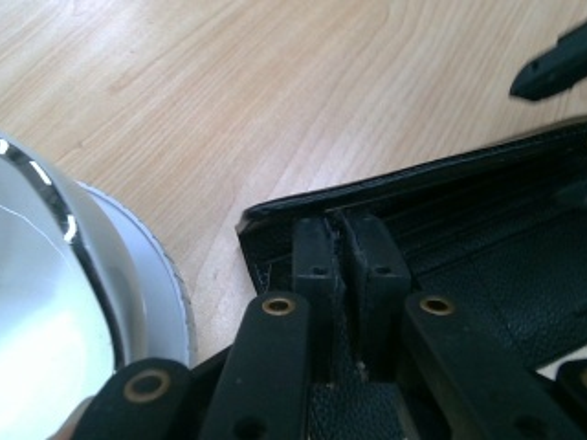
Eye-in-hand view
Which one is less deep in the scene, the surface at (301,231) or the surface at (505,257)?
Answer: the surface at (301,231)
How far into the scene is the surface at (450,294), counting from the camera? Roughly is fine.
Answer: 0.17 m
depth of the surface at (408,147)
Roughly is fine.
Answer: 0.21 m
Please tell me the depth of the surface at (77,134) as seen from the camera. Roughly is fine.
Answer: 0.20 m
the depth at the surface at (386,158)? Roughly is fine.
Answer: 0.21 m
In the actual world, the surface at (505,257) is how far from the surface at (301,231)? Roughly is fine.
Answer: 0.12 m
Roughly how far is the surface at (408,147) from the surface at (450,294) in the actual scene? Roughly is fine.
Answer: 0.08 m
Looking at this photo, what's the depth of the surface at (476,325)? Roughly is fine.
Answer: 0.07 m
